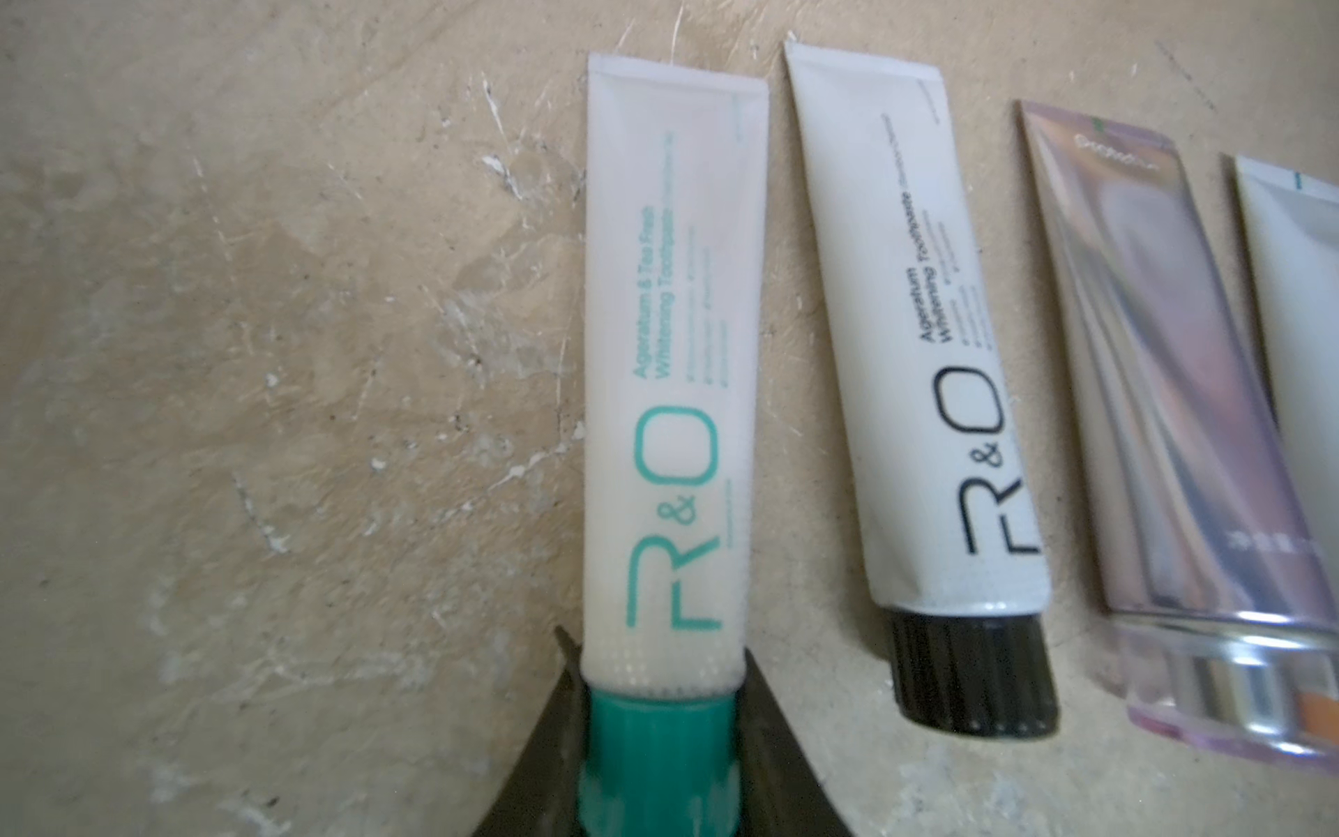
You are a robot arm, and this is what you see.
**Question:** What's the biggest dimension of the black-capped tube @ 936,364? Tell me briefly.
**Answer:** End to end, the black-capped tube @ 936,364 spans about 16.0cm.

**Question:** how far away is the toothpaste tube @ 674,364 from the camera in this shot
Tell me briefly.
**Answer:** Along the camera's viewing axis, the toothpaste tube @ 674,364 is 9.1cm out.

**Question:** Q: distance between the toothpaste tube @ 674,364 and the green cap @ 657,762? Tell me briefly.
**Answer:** The distance separating the toothpaste tube @ 674,364 and the green cap @ 657,762 is roughly 6.2cm.

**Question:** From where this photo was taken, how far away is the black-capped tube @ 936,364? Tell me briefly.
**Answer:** The distance from the camera to the black-capped tube @ 936,364 is 9.7cm.

